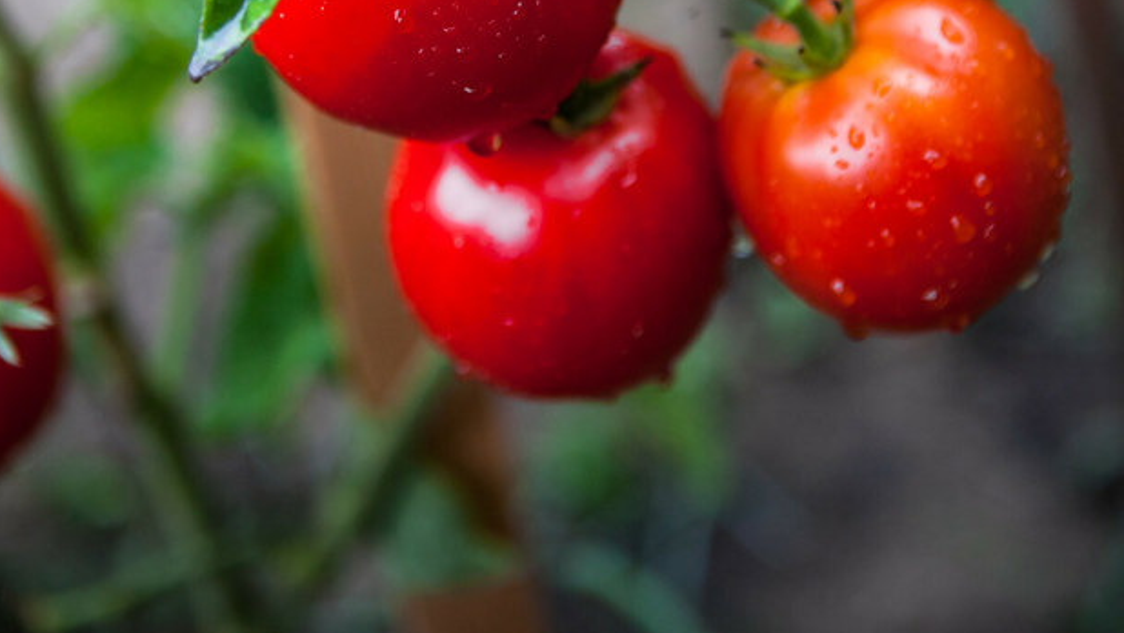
- Estimate the real-world distance between the tomato cluster at x=655, y=168 and the orange-red tomato at x=901, y=157. No need to be exact.
- Roughly 2 in in a straight line.
- Let me know the depth of the tomato cluster at x=655, y=168. No need to be exact.
- The depth is 14 in.
